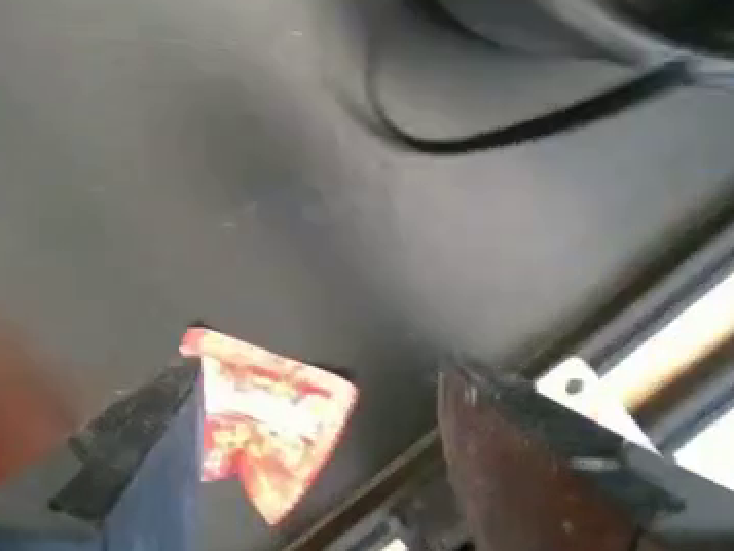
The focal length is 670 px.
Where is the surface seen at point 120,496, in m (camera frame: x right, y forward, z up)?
(-0.023, 0.059, -0.020)

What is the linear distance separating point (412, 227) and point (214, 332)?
0.325ft

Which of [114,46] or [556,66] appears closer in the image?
[114,46]

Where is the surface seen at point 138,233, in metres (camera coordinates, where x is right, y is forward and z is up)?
(-0.099, 0.279, 0.018)

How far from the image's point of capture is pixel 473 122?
290mm

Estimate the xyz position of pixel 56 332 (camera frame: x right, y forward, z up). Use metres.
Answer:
(-0.139, 0.284, -0.025)

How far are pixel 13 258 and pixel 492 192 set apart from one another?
0.21 m

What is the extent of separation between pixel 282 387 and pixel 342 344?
0.111ft

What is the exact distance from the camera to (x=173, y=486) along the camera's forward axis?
75 millimetres

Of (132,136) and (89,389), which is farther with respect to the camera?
(89,389)

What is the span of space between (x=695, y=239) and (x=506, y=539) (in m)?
0.27

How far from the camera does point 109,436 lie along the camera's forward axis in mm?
71

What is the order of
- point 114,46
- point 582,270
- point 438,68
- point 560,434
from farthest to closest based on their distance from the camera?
point 582,270 → point 438,68 → point 114,46 → point 560,434

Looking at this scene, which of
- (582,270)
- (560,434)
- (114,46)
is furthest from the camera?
(582,270)

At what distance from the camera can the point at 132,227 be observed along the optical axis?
0.28 metres

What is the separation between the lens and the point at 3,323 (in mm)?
279

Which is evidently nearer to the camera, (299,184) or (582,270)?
(299,184)

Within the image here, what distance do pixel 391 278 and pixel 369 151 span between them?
0.06 m

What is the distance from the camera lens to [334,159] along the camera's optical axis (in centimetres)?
28.5

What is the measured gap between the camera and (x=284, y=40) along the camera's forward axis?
0.27 meters

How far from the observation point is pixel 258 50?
26.9 cm

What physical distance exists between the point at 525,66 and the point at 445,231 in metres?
0.07

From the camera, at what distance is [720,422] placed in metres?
0.33
